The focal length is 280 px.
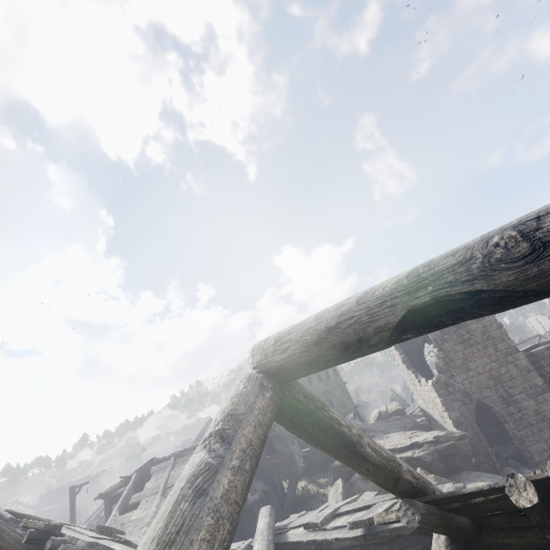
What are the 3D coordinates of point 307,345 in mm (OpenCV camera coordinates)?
(248, 539, 2117)

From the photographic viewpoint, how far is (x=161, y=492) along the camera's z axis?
1424cm

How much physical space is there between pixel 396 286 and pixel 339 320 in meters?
0.46

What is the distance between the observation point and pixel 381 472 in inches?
129

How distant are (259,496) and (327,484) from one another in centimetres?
951

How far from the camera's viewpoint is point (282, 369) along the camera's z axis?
227 centimetres

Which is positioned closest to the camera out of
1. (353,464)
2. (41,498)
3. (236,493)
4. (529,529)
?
(236,493)

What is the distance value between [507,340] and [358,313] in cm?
2200

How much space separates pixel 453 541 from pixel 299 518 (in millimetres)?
4907

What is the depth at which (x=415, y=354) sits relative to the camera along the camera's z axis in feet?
77.5

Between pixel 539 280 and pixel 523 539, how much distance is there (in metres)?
5.48

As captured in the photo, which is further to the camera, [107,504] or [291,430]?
[107,504]

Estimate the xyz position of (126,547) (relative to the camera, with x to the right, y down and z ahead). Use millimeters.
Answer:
(-3024, 5566, 5609)

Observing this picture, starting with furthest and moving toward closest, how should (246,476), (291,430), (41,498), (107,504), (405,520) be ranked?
(41,498) > (107,504) > (405,520) > (291,430) > (246,476)

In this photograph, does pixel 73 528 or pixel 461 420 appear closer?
pixel 73 528

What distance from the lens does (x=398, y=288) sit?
5.87 ft

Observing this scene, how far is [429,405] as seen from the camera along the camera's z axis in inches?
783

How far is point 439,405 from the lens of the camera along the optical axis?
17.6 m

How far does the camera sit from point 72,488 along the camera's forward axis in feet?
72.4

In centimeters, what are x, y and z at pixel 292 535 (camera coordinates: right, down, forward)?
(41, 602, 635)

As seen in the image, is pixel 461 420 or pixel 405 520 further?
pixel 461 420

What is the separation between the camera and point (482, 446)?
16172 millimetres

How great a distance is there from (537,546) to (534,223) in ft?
18.7
